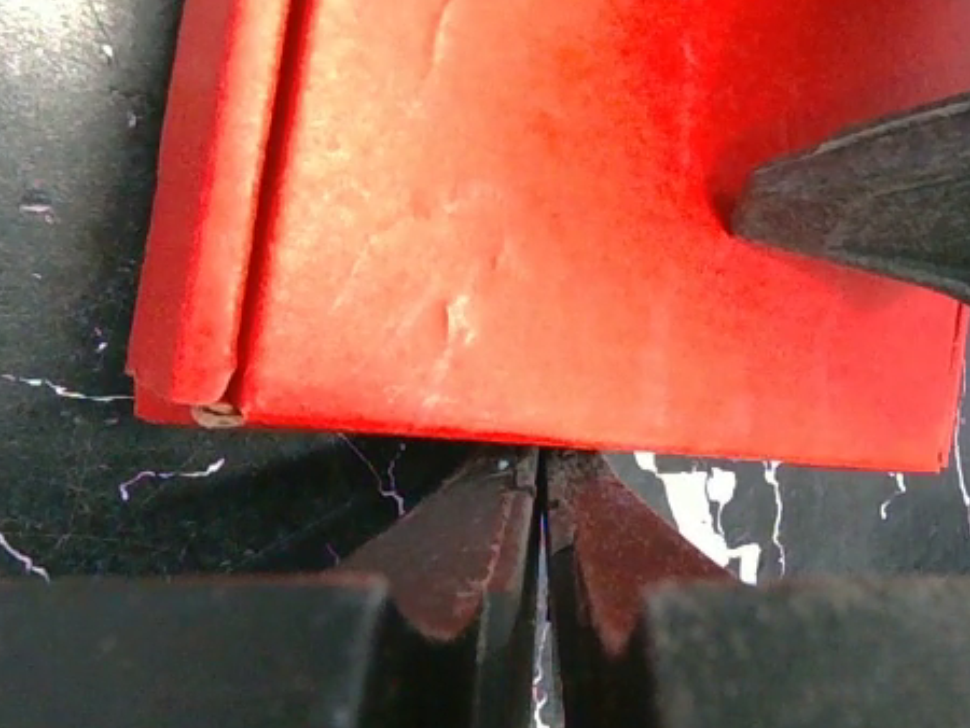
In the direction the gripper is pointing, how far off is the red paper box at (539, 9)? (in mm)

11 millimeters

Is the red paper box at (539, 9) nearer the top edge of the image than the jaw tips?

yes

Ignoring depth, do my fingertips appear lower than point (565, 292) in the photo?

yes

